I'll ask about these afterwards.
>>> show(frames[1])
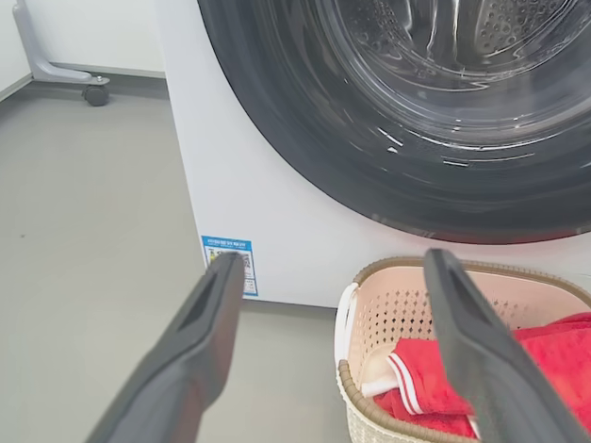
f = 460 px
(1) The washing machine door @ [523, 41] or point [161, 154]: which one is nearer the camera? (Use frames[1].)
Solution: The washing machine door @ [523, 41] is closer to the camera.
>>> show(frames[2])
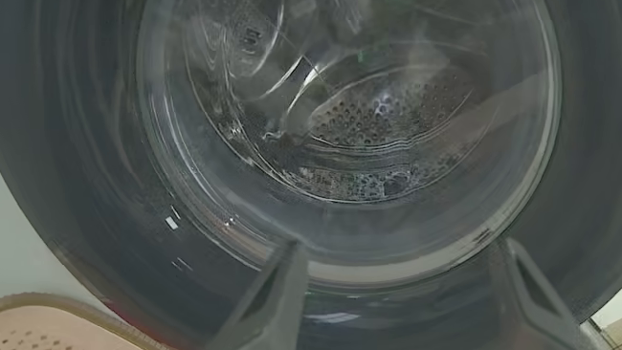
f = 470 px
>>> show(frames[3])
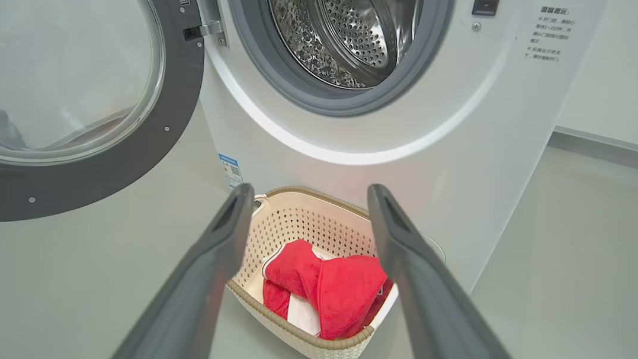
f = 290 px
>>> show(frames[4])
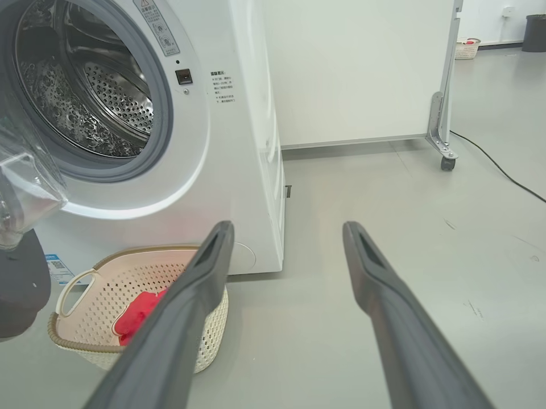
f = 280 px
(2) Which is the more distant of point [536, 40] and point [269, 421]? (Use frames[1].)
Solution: Point [269, 421] is more distant.
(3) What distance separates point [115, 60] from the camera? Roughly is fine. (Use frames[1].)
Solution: Roughly 103 centimetres from the viewpoint.
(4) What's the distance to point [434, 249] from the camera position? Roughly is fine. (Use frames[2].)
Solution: Point [434, 249] sits about 37 centimetres away.
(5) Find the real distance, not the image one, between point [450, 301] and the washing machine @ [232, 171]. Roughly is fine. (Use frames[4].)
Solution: I get 48 centimetres.
